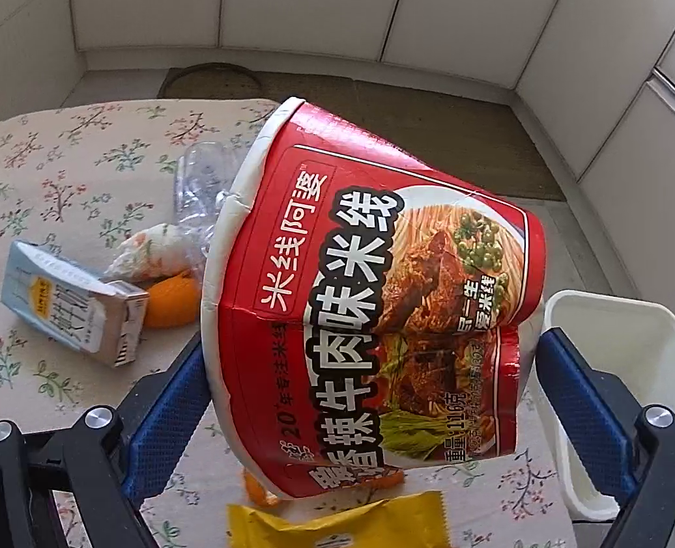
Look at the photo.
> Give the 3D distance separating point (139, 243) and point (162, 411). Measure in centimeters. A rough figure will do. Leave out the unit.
22
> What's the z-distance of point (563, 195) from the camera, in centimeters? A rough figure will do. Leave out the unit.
87
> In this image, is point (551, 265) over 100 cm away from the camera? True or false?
false
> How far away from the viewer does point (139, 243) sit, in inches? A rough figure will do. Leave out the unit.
11
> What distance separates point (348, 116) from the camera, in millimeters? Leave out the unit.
872
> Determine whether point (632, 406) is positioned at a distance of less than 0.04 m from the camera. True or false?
false
